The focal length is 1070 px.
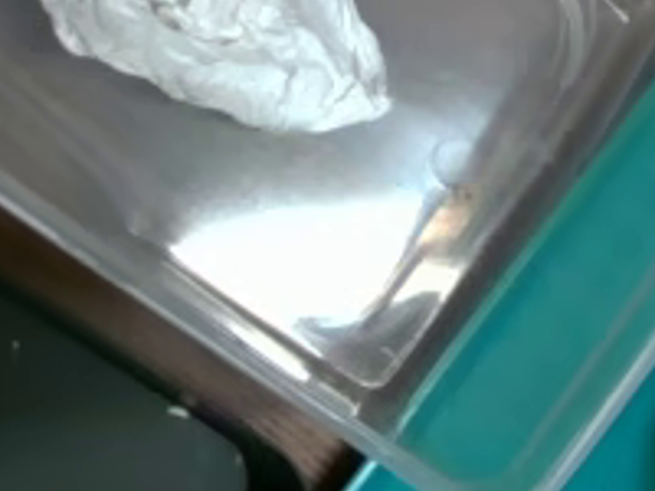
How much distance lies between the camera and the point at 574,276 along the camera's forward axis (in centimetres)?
32.1

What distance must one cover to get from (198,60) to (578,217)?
13.4 centimetres

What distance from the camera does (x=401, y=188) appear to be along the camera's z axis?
34.9 centimetres

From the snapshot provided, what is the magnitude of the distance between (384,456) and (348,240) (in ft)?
0.354

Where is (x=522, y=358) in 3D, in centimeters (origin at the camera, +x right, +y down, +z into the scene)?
(5.7, 3.3, 31.1)

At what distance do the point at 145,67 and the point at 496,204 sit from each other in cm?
12.8

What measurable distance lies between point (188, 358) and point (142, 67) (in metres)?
0.094

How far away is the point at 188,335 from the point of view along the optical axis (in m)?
0.334

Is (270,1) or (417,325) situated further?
(417,325)

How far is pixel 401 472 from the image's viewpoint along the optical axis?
0.250m

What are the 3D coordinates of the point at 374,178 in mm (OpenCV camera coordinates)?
(16, -22, 346)

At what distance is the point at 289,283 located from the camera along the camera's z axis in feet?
1.119

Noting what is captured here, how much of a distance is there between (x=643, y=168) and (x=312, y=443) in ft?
0.452

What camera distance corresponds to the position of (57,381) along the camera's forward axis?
1.063 feet

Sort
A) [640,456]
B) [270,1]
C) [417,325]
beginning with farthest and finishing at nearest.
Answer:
[640,456]
[417,325]
[270,1]

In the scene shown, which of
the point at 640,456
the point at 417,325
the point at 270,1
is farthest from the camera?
the point at 640,456

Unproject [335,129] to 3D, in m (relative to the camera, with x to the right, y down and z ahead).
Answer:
(0.003, -0.037, 0.341)

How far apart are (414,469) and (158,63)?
130 mm

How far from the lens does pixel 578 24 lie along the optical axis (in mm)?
361

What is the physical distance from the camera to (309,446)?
34.7cm

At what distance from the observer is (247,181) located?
13.21 inches
